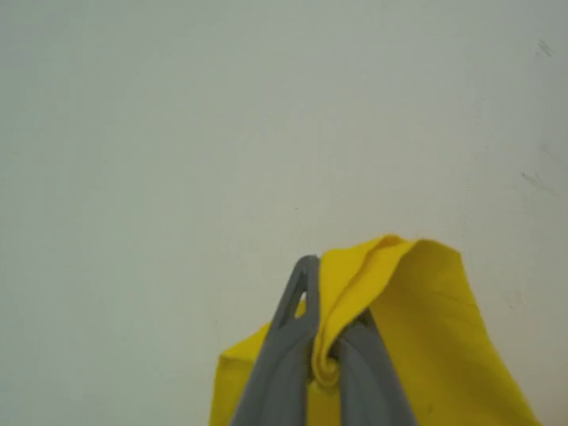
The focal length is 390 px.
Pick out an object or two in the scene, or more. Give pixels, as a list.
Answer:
- garment [454,387]

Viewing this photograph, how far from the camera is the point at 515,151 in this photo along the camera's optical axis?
0.855ft

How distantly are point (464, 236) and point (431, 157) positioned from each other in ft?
0.200

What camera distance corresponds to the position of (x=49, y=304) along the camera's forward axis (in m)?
0.266

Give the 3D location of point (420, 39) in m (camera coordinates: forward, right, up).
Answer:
(0.254, 0.092, 0.118)

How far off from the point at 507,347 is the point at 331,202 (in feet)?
0.559

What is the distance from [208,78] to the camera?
25.5 centimetres

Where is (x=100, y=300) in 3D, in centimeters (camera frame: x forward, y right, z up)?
(26.6, -11.6, -5.6)

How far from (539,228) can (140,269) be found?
0.277 meters

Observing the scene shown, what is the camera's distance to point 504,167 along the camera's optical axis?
26.2 centimetres

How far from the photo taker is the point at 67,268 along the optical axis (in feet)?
0.867

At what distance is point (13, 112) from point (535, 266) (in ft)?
1.219

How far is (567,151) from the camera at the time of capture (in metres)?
0.261

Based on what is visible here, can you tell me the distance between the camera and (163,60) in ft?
0.837

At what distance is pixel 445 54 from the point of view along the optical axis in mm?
255
